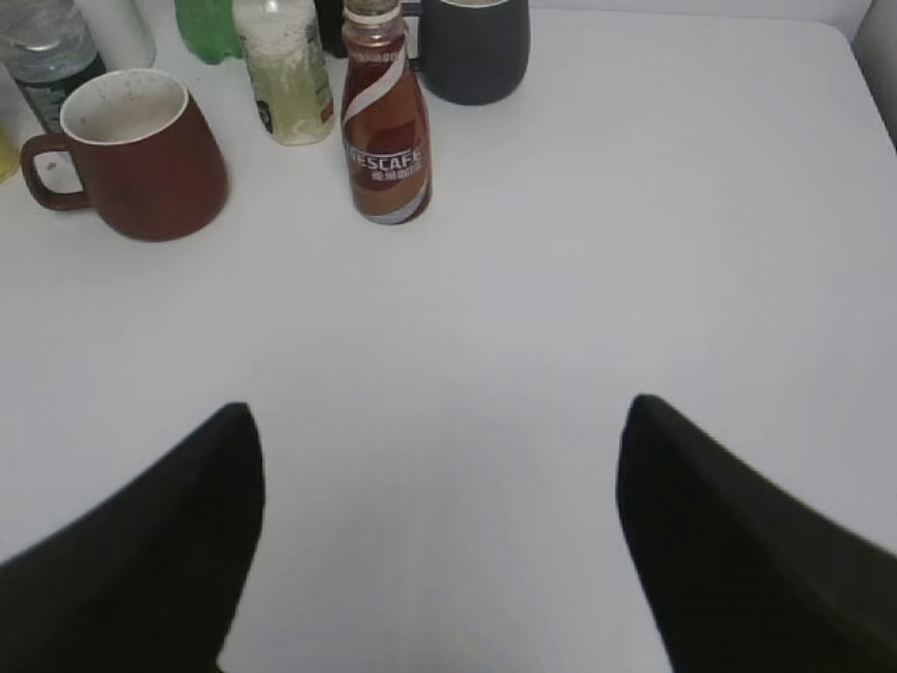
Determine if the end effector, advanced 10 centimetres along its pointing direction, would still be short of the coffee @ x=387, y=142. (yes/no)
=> Yes.
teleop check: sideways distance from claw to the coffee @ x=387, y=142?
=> 1.1 inches left.
